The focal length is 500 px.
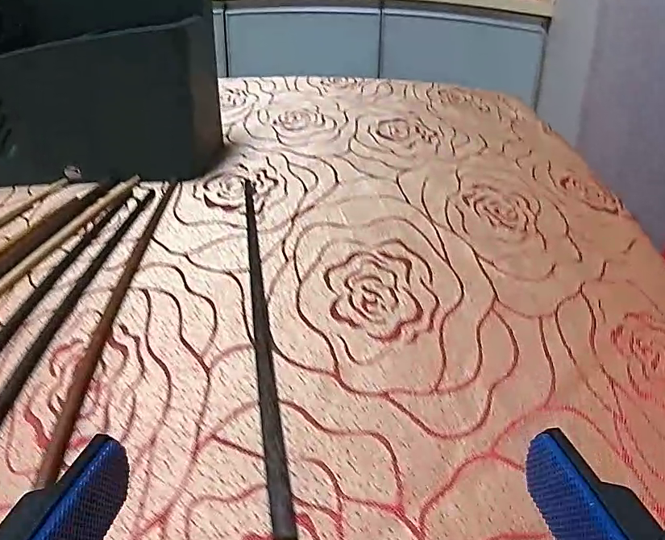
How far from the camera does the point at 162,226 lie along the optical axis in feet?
0.961

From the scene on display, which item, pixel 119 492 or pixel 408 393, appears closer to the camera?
pixel 119 492

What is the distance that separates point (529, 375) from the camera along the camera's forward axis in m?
0.195

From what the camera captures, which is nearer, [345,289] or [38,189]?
[345,289]

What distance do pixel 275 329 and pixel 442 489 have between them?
0.102m

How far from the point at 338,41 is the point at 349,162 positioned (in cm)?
83.5

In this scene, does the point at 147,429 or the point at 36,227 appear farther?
the point at 36,227

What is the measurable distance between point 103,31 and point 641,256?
0.409m

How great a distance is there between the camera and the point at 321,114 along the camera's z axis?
1.512 feet

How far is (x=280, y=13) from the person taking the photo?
104.1 centimetres

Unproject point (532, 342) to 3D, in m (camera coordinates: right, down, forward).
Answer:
(0.091, 0.032, 0.212)

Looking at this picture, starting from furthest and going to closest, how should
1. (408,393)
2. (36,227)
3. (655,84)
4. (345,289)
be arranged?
(655,84), (36,227), (345,289), (408,393)

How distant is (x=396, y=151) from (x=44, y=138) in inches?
10.97

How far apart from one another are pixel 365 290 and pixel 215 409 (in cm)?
9.7

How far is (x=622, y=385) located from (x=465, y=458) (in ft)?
0.283

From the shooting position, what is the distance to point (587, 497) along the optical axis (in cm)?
8.2

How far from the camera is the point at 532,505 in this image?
14.5cm

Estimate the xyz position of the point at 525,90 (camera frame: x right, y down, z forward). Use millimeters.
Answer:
(460, -435, 1076)

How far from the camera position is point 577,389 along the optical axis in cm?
18.8

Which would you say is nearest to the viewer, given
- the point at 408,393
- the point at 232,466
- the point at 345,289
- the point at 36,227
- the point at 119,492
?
the point at 119,492

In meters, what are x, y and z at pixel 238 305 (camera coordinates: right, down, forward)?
(-0.044, 0.017, 0.231)

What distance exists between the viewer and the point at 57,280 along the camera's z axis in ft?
0.808

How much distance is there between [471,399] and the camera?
0.608 feet
